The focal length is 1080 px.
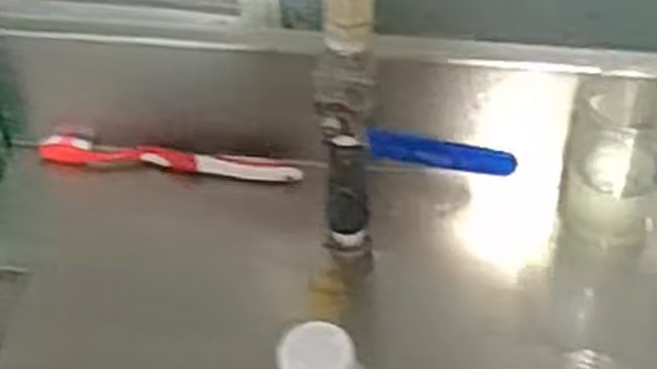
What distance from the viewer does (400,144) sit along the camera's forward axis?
591 millimetres

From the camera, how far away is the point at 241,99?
795 millimetres

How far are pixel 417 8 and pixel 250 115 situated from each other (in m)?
0.169

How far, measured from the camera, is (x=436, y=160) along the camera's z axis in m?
0.582

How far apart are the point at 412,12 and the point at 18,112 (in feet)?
1.029

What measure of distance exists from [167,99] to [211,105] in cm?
3.3

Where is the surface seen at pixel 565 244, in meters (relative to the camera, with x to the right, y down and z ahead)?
(0.162, 0.041, 0.729)

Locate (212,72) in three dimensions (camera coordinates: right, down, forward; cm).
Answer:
(-8.4, -8.1, 79.1)

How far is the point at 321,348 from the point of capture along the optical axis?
44.5 cm

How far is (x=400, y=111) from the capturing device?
88.8 cm

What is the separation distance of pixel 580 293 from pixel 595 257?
0.027 metres

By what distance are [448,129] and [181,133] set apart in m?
0.234

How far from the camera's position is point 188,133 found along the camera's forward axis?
80.7 centimetres

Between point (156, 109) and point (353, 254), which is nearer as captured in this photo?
point (353, 254)

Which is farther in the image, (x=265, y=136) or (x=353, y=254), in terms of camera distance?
(x=265, y=136)

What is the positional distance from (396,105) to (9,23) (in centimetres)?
31.0

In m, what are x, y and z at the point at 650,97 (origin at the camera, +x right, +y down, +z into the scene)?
(0.206, -0.055, 0.687)

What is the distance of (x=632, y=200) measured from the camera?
688 millimetres

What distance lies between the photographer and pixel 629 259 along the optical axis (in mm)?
721

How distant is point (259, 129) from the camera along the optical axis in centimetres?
80.0
